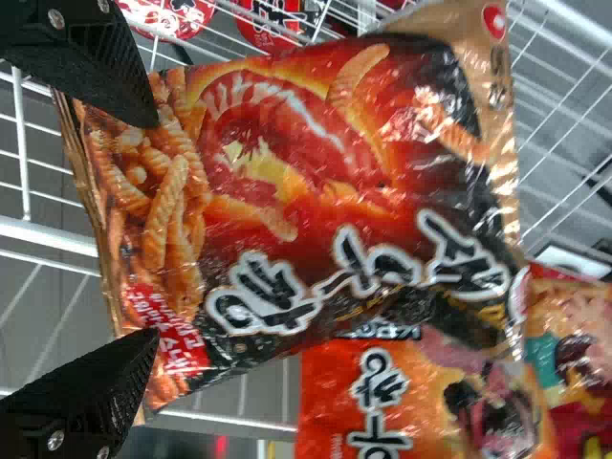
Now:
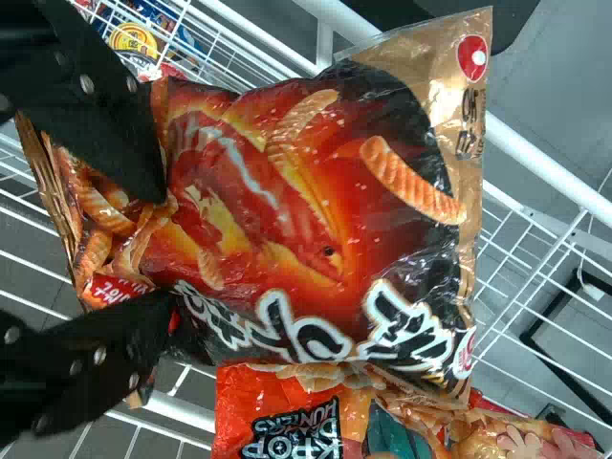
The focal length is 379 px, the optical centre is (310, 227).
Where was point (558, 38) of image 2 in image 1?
out of view
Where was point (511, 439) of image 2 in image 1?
[575, 305]
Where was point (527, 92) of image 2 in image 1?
out of view
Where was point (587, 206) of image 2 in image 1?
out of view
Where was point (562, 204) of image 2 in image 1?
out of view
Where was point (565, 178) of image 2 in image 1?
out of view
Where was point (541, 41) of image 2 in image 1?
out of view
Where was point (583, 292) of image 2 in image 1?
out of view
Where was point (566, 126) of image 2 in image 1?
out of view
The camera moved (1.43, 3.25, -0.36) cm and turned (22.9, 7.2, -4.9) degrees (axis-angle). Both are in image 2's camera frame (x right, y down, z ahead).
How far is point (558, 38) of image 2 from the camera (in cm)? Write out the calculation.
In image 1: out of view, so can't triangulate
Depth by eye ≈ 100.9 cm
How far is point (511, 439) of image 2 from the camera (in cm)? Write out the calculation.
In image 1: (575, 305)
Lens distortion: small
Without the rotation = (575, 305) rotated by (-22.9, -7.2, 4.9) degrees = (536, 497)
Parallax in y = 497 − 439 = 58 px
Pixels from centre = 497 − 227 = 270 px
Depth = (focal length × move down − pixels from centre × move ahead) / parallax = (379 × 3.25 − 270 × (-0.36)) / 58 = (1231.75 − (-97.2)) / 58 = 1328.95 / 58 = 22.9 cm
